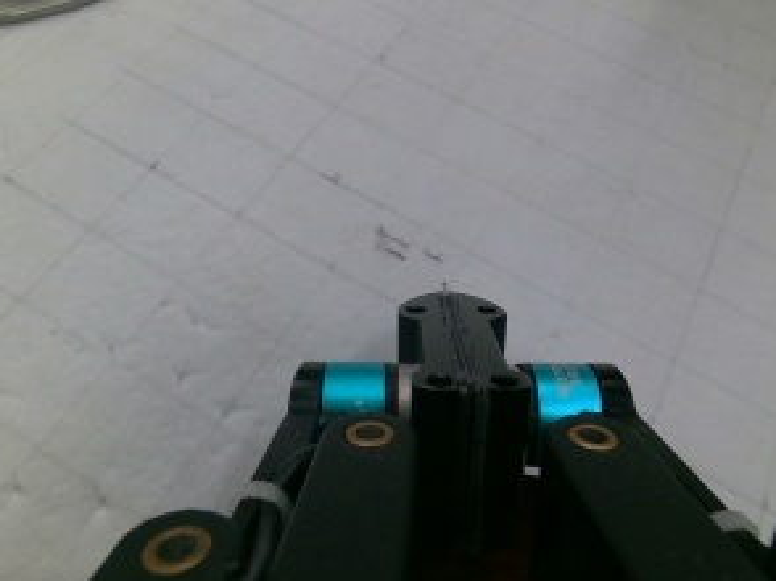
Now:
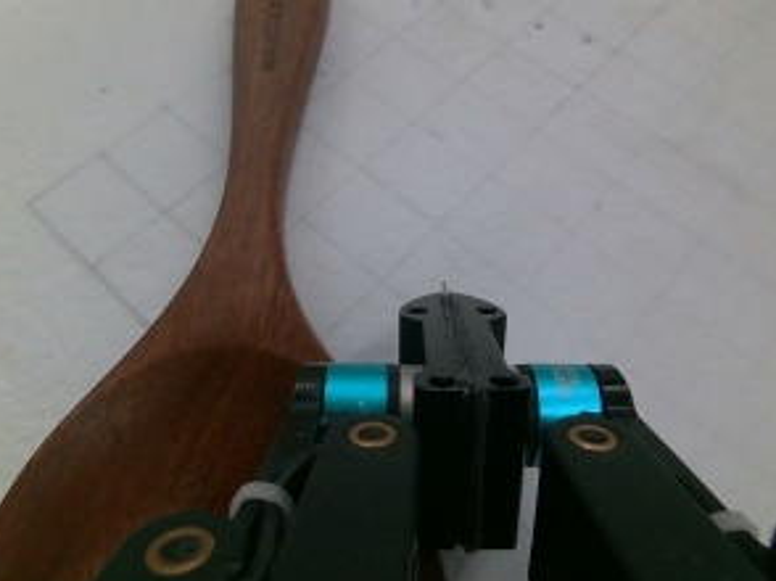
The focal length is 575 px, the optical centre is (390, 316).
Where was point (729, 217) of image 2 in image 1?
out of view
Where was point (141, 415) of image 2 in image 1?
moved
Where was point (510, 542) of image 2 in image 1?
on the gripper
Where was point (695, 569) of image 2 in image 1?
on the gripper
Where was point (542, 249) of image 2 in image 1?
out of view
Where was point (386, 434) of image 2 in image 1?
on the gripper
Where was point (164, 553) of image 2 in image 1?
on the gripper
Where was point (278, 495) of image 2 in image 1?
on the gripper
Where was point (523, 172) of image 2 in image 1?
out of view
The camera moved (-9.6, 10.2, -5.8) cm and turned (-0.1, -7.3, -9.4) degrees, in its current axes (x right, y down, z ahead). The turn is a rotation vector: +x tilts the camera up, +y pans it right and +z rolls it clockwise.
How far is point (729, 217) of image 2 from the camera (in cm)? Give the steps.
Same point in image 1: out of view, so can't triangulate
Depth ≈ 13.6 cm
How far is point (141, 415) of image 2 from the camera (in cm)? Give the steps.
Same point in image 1: it moved, so can't triangulate
Depth ≈ 8.4 cm
